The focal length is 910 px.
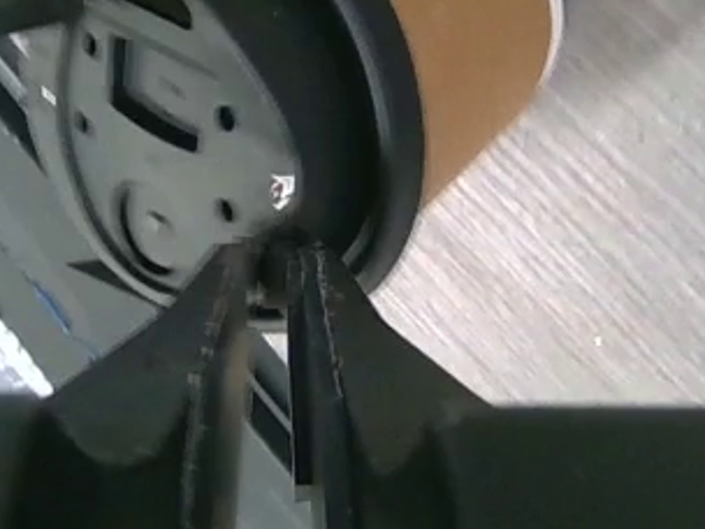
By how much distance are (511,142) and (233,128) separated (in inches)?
4.42

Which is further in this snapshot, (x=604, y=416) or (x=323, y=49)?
(x=323, y=49)

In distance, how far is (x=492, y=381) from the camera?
273 mm

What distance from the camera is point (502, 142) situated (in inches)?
9.29

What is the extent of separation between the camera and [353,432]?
0.076 m

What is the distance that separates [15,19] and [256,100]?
0.125ft

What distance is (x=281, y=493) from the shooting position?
363 millimetres

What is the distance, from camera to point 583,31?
8.26 inches

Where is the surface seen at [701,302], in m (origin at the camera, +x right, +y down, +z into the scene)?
(0.082, 0.008, 0.223)

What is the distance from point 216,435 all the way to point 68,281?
0.323 metres

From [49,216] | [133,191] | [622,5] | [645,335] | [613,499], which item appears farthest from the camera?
[49,216]

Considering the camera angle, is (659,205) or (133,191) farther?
(659,205)

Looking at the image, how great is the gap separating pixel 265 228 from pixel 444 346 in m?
0.144

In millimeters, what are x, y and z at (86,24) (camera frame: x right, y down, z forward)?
(-45, -40, 147)

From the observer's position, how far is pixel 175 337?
0.334 feet

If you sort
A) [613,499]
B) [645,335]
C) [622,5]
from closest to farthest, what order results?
[613,499], [622,5], [645,335]

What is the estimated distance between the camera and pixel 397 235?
14.5 centimetres

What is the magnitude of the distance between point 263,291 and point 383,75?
0.040 m

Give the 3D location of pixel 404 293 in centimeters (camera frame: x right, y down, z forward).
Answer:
(1.5, 0.8, 27.9)

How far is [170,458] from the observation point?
64 mm

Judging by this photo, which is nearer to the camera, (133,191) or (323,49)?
(323,49)

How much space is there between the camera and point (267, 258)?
145mm

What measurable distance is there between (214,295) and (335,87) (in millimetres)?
37
